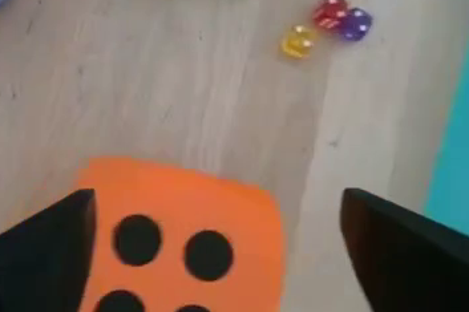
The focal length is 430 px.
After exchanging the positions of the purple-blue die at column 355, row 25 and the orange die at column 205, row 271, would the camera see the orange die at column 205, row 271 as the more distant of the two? yes
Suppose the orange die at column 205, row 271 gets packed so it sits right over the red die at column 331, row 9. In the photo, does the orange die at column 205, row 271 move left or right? right
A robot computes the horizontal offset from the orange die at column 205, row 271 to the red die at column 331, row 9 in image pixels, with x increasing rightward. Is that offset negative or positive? positive
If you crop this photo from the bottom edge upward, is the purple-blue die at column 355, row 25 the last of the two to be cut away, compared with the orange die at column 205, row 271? yes
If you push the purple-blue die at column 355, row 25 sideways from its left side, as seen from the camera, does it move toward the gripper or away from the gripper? away from the gripper
